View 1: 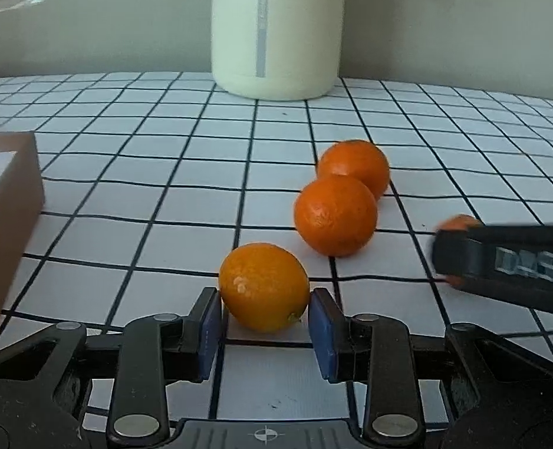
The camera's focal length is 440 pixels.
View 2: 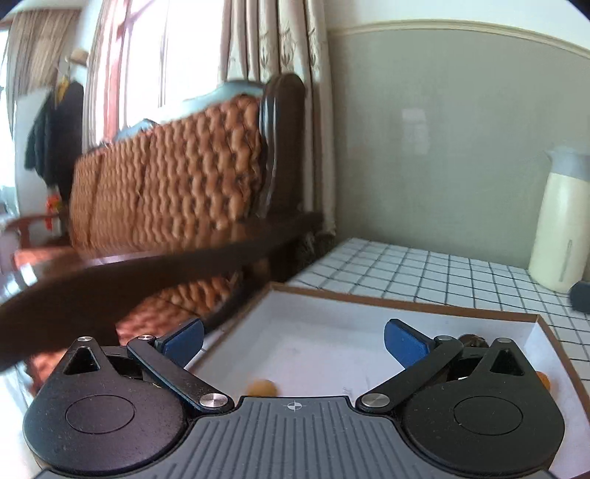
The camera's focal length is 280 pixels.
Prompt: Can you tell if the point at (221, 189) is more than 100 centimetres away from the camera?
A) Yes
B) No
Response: B)

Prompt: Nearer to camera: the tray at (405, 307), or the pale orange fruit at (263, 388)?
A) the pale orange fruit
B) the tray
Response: A)

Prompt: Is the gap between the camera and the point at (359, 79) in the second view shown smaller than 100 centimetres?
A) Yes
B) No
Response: A)

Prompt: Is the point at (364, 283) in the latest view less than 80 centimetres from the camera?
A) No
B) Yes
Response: B)

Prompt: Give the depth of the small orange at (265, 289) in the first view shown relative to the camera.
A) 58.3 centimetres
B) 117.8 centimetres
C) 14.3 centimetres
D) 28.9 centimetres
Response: C)

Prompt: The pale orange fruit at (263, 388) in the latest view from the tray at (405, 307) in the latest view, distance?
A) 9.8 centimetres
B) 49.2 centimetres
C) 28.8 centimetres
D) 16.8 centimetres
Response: D)

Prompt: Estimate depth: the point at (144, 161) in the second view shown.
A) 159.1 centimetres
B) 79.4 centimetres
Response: B)

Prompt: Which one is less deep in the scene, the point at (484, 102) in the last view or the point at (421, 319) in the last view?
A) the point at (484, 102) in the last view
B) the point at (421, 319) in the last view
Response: B)

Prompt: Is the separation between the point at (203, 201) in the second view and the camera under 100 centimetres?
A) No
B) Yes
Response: B)

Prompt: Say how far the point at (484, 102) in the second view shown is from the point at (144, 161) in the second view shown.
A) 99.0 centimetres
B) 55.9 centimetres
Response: A)

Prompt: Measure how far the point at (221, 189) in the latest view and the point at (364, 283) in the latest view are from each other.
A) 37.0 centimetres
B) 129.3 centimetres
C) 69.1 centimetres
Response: A)

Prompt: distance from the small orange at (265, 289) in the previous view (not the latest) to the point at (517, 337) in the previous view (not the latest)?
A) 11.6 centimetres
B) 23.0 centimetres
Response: A)

